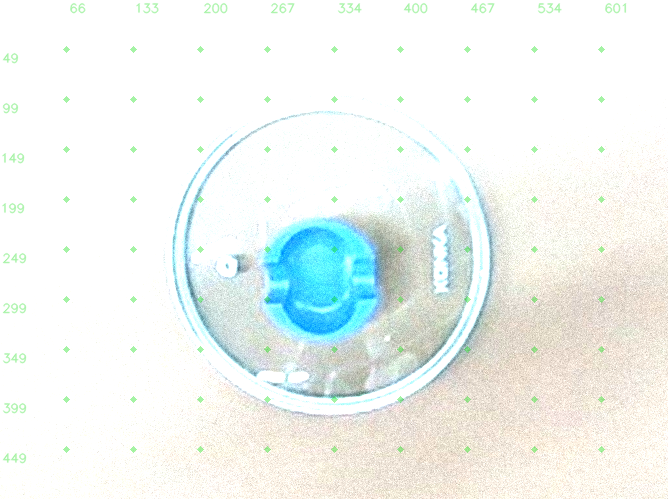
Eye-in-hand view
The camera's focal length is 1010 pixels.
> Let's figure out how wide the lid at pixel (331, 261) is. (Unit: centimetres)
Approx. 17.2 centimetres.
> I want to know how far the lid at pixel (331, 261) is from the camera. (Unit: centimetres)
Approx. 49.5 centimetres.
